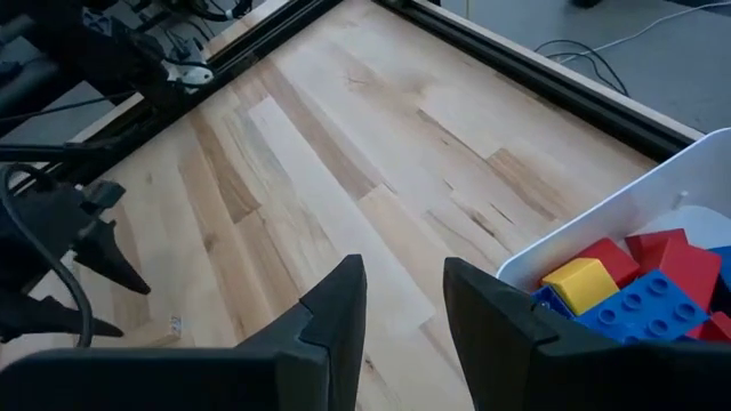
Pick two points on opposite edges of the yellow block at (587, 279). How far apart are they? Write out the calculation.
True span ≈ 3.1 cm
Opposite edges: (560, 296), (604, 269)
Apparent span = sqrt((604 - 560)^2 + (296 - 269)^2) = 52 px
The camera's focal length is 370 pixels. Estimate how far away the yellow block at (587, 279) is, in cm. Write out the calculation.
Distance from the camera = focal length * true span / apparent span = 370 * 3.1 / 52 = 22.1 cm
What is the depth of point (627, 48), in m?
1.445
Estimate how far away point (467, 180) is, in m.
0.370
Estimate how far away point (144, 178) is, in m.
0.562
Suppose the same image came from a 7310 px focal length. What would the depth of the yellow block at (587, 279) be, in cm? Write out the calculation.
Distance from the camera = focal length * true span / apparent span = 7310 * 3.1 / 52 = 435.8 cm
